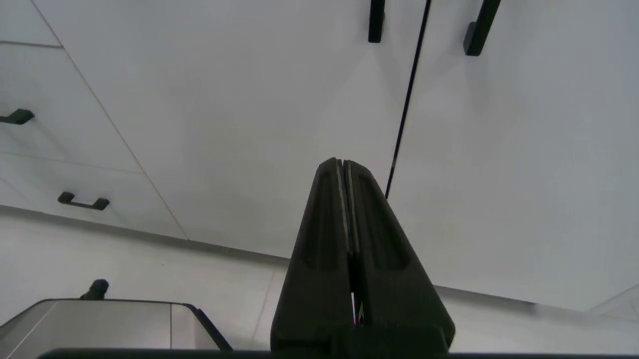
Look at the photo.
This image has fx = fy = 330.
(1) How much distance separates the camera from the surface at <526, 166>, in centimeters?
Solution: 34.2 cm.
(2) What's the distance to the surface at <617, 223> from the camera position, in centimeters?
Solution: 38.5 cm.
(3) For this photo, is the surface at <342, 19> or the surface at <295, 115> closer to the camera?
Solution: The surface at <342, 19>.
